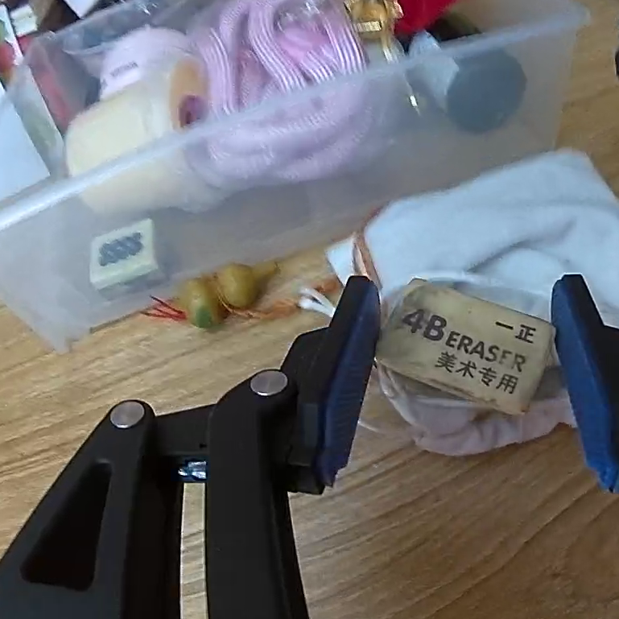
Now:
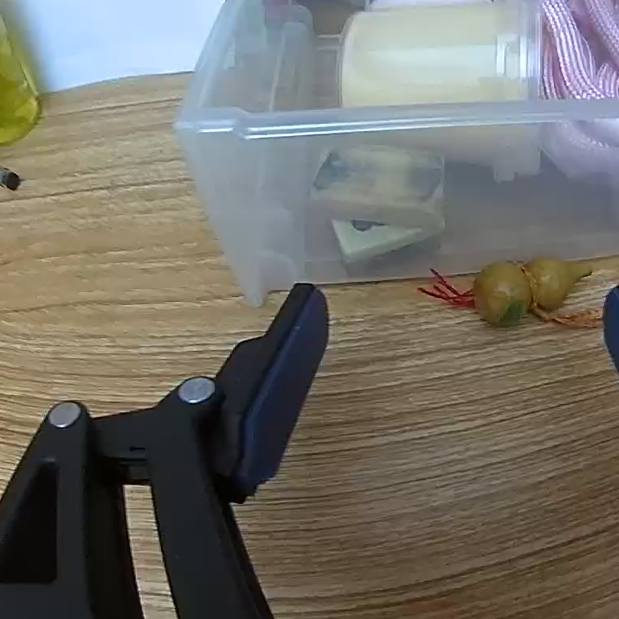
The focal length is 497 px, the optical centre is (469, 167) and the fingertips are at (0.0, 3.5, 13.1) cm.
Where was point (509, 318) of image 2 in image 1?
[207, 322]
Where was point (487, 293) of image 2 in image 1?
[187, 307]
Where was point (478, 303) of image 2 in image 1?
[189, 316]
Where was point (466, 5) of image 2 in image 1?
[140, 80]
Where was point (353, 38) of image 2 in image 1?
[70, 135]
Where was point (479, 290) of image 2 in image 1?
[183, 304]
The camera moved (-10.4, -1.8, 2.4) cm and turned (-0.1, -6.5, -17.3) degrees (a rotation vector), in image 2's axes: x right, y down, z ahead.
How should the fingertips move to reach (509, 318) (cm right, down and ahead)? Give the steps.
Match in image 1: (207, 322)
Lens distortion: too large to triangulate
Depth ~ 14.6 cm
Right of the camera ~ 1.2 cm
Down from the camera ~ 4.6 cm
From the fingertips = (right, down, depth) - fingertips = (1.2, 4.6, 14.6) - (0.0, 3.5, 13.1) = (1.2, 1.1, 1.5) cm
Is that point where the fingertips would close? maybe
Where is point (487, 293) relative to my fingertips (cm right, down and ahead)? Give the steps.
Match in image 1: (187, 307)
Lens distortion: too large to triangulate
Depth ~ 14.7 cm
Right of the camera = (x - centre x) * depth / focal length = (487 - 469) * 14.7 / 497 = 0.5 cm
Down from the camera = (y - centre y) * depth / focal length = (293 - 167) * 14.7 / 497 = 3.7 cm
From the fingertips = (right, down, depth) - fingertips = (0.5, 3.7, 14.7) - (0.0, 3.5, 13.1) = (0.5, 0.2, 1.6) cm
Is that point where the fingertips would close? maybe
